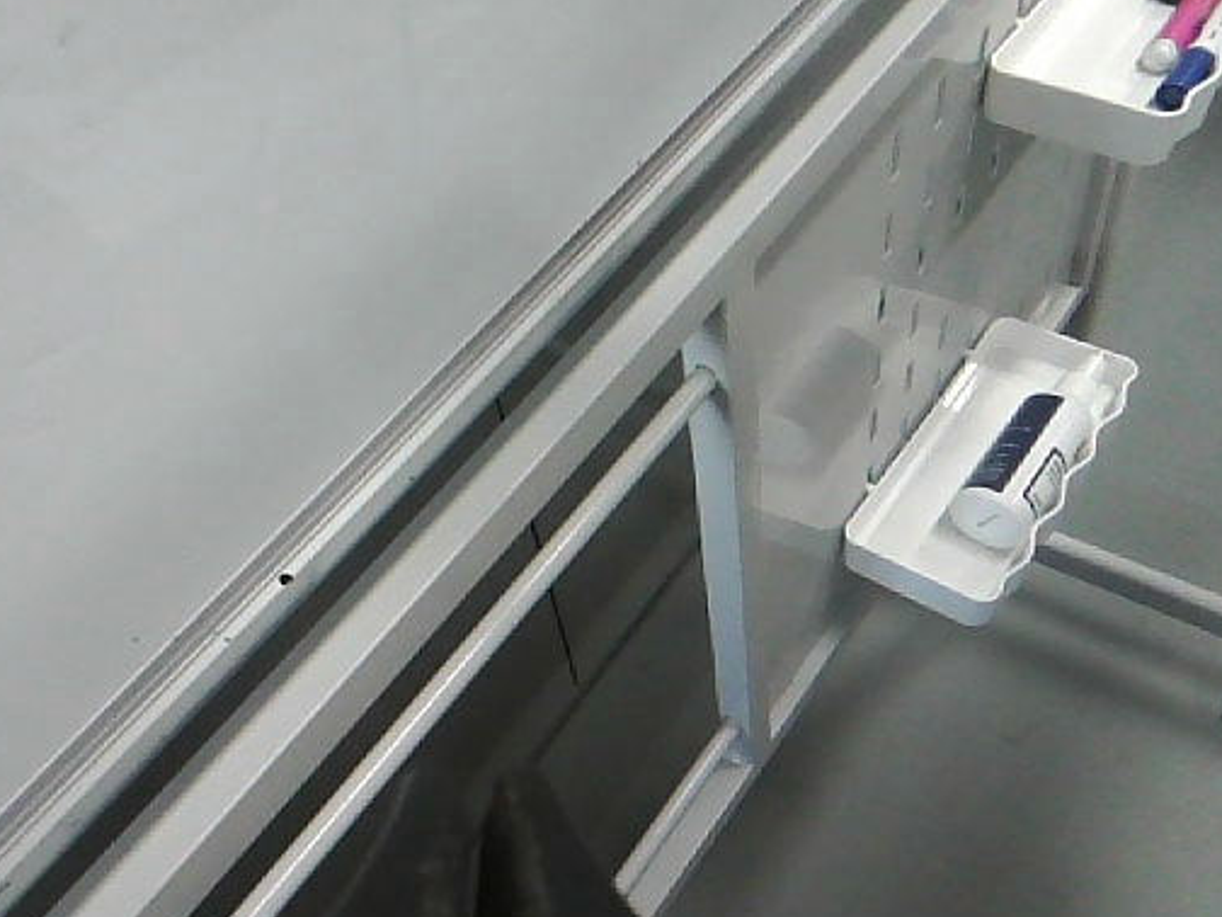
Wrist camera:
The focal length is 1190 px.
Is the width of the white tray above 0.2 m? Answer yes or no. No
